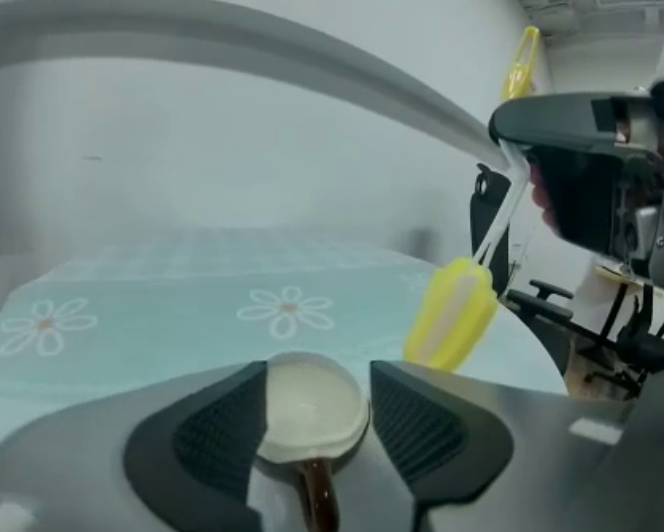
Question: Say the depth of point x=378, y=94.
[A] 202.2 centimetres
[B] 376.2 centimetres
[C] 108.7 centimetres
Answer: C

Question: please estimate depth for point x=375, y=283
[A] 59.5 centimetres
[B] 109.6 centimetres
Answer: A

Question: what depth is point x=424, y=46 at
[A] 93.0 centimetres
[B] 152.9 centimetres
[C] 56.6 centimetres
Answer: A

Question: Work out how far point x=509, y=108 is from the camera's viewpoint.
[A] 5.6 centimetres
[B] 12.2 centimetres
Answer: B

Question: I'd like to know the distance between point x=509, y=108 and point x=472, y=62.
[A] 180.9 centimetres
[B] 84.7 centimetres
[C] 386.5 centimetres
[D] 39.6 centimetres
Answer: A

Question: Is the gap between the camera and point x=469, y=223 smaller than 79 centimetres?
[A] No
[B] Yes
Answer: A

